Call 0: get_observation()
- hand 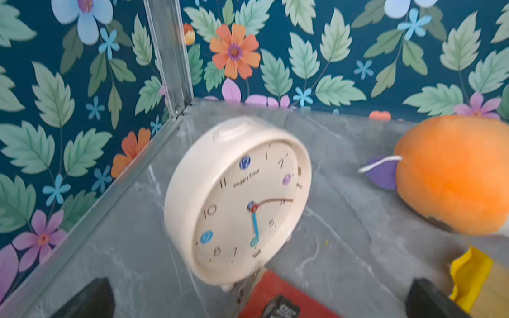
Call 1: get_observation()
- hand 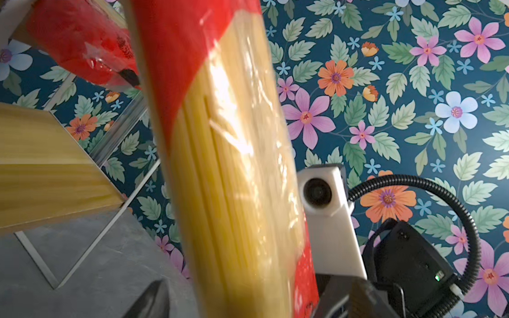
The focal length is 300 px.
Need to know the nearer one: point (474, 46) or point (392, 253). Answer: point (392, 253)
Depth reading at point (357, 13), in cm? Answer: 71.7 cm
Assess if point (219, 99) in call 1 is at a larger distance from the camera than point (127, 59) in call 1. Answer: no
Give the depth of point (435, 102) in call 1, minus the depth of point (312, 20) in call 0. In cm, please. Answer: 25.2 cm
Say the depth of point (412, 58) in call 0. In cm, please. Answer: 41.6 cm
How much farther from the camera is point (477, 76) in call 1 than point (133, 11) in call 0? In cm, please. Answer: 22.4 cm
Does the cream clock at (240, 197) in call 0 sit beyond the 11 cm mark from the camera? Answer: yes
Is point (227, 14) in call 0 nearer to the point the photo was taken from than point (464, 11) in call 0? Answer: no
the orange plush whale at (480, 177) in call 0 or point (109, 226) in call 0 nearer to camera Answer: the orange plush whale at (480, 177) in call 0
